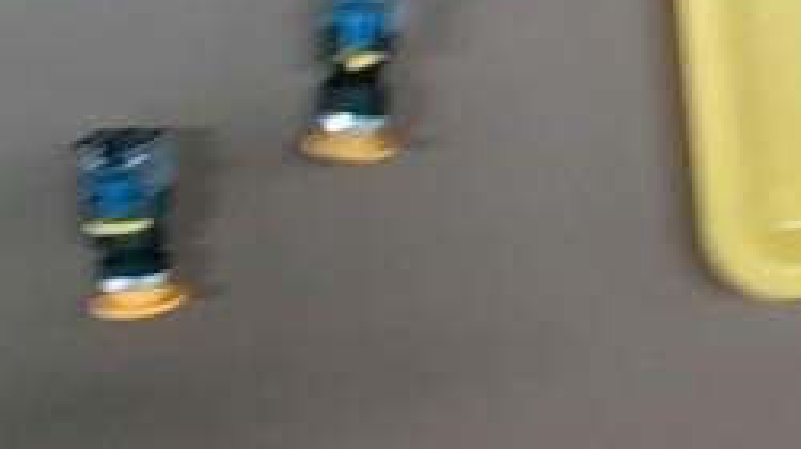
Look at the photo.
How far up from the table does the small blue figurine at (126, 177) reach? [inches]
I'd say 1.5 inches.
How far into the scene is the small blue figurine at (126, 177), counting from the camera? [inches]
I'd estimate 20.2 inches.
